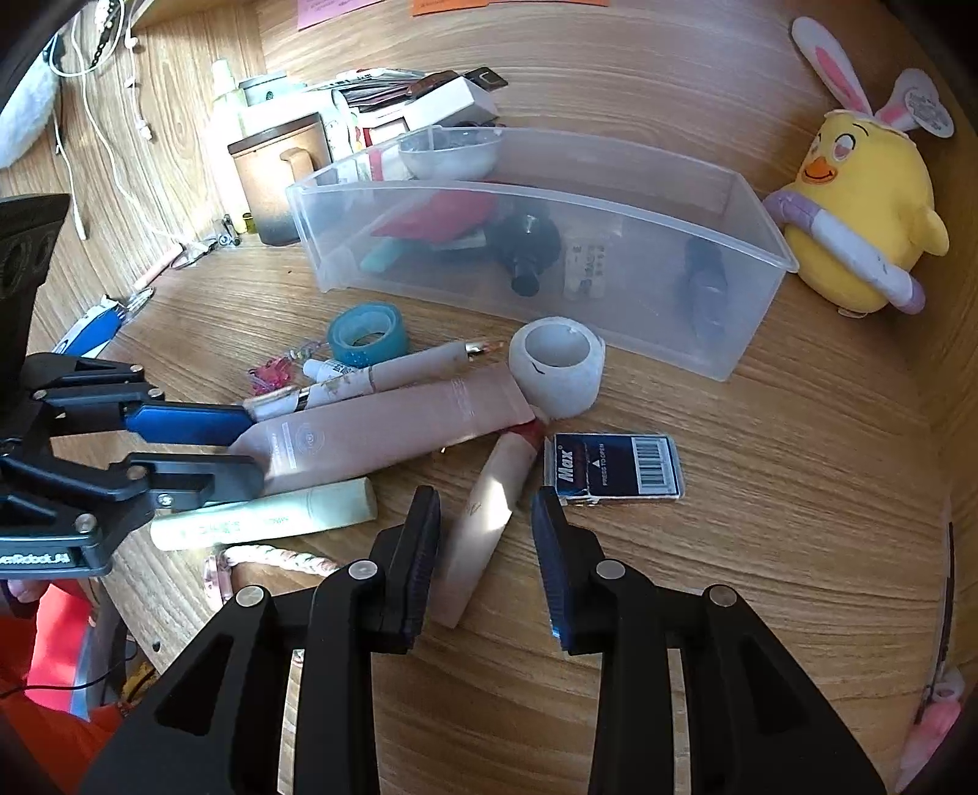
For a two-finger grasp, how wide is the tape roll at <555, 354>? Report lengths in cm. Digits only. Answer: 3.7
What depth does the camera see the tape roll at <555, 354> at? Report lengths in cm. Digits only. Answer: 15.8
